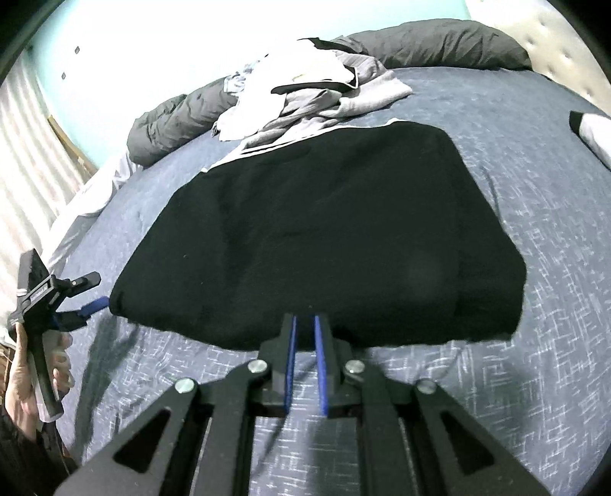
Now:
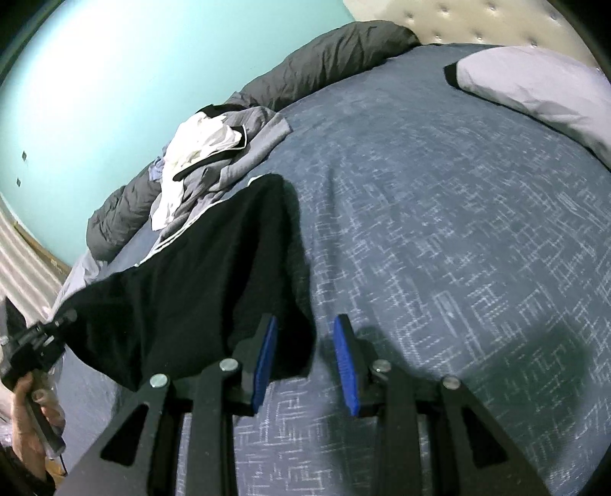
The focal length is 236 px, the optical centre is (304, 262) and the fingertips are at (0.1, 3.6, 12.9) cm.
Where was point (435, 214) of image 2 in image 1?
[581, 233]
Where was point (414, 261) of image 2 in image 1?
[576, 263]
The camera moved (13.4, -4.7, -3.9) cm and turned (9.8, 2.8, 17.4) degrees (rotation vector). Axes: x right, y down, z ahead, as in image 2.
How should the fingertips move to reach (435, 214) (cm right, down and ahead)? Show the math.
Match in image 1: (581, 233)
Lens distortion: too large to triangulate
Estimated depth: about 15.3 cm
Right of the camera: about 9.6 cm
Down from the camera: about -3.5 cm
Offset = (right, down, depth) - fingertips = (9.6, -3.5, 15.3) - (0.1, 3.6, 12.9) = (9.5, -7.1, 2.4) cm
Would closing now pinch that exact spot? no
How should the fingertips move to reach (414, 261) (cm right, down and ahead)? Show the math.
Match in image 1: (576, 263)
Lens distortion: too large to triangulate
Estimated depth: about 14.2 cm
Right of the camera: about 7.2 cm
Down from the camera: about -0.1 cm
Offset = (right, down, depth) - fingertips = (7.2, -0.1, 14.2) - (0.1, 3.6, 12.9) = (7.1, -3.7, 1.3) cm
Would closing now pinch that exact spot? no
